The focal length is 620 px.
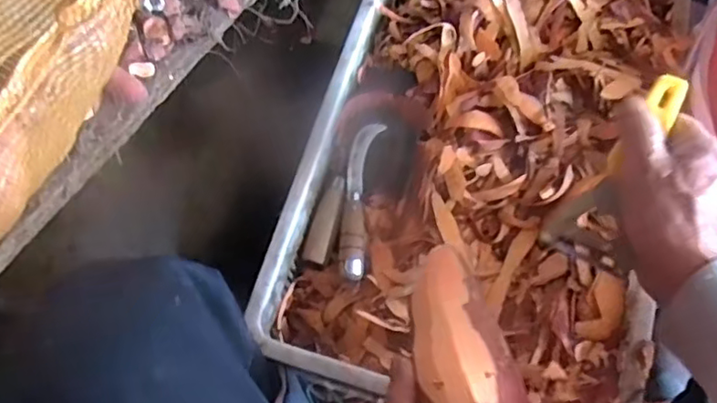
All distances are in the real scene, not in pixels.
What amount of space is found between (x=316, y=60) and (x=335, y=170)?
428 mm

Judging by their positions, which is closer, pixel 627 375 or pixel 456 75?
pixel 627 375

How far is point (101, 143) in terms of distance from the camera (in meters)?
0.576

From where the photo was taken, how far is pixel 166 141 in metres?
0.948

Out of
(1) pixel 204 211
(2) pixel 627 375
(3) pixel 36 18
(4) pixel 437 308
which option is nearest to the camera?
(4) pixel 437 308

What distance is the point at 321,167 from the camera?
0.672 m

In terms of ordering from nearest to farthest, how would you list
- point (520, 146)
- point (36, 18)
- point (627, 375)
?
point (36, 18)
point (627, 375)
point (520, 146)

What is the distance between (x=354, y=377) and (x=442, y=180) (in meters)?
0.223

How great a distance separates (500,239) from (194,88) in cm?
60.3

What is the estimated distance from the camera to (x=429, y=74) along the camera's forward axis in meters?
0.709

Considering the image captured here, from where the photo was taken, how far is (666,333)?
382mm

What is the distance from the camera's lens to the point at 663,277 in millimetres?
380

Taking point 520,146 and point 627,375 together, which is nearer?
point 627,375

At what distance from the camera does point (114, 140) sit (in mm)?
582

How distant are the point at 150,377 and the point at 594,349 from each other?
41.1cm

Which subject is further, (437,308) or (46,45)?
(46,45)

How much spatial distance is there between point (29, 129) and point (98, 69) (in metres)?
0.078

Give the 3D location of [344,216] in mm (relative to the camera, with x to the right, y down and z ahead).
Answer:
(-15, 16, 673)

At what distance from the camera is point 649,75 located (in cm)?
65.2

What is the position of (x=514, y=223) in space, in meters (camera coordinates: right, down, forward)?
(0.166, 0.024, 0.658)

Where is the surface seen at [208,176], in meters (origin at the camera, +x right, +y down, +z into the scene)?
(-0.232, -0.039, 0.959)

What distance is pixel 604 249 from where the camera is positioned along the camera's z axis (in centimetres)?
40.8

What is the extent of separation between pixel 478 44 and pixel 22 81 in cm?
45.5
